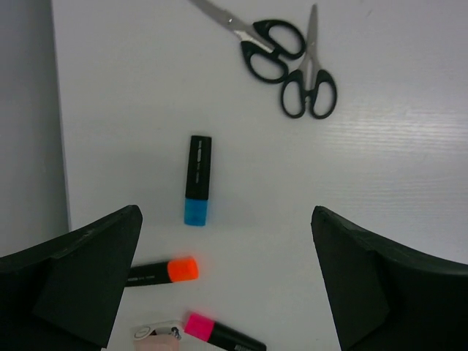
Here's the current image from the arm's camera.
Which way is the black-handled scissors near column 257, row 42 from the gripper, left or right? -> right
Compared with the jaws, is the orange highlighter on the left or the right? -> left
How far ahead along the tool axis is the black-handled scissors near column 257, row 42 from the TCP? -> 0.223 m
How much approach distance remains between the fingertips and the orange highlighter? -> 0.051 m
